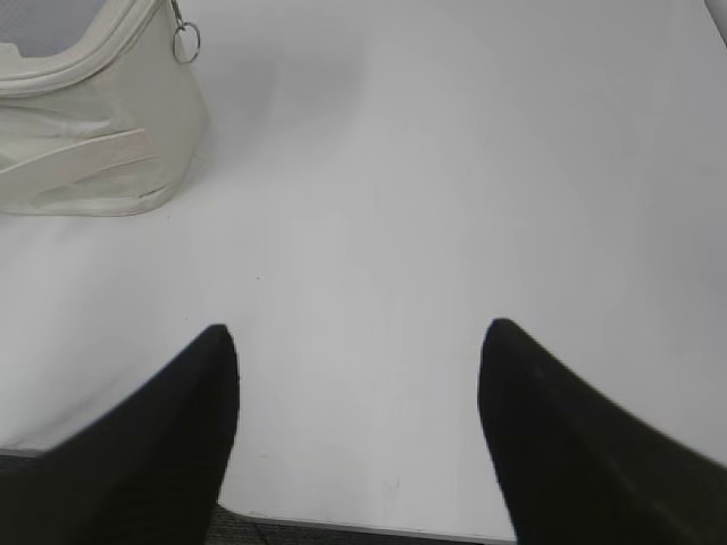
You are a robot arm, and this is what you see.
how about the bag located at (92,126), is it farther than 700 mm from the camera No.
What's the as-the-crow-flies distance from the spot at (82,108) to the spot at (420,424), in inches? Around 10.9 in, point to point.
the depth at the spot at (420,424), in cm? Roughly 33.2 cm.
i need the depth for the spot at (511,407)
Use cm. That's 10.0 cm.
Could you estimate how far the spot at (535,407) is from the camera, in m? Maybe 0.089 m.
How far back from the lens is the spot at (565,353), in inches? Roughly 13.9 in from the viewpoint.
